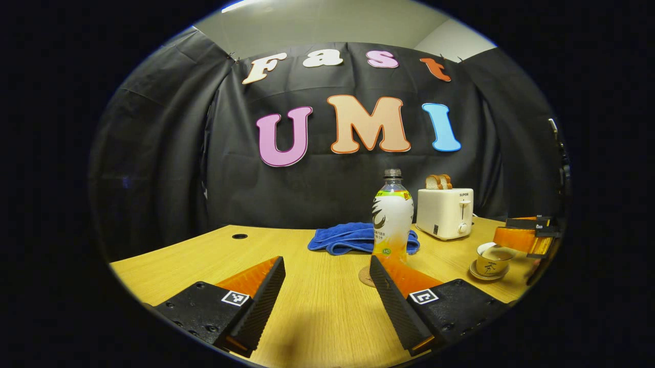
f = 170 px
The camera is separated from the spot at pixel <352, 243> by 15.5 inches.
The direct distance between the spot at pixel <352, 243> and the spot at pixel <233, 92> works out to 44.9 inches.
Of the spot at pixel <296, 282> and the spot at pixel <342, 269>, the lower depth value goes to the spot at pixel <296, 282>.
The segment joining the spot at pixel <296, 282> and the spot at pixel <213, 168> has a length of 28.1 inches.
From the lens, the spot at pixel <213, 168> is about 25.7 inches away.
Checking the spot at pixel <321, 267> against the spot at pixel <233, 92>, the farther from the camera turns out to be the spot at pixel <233, 92>.
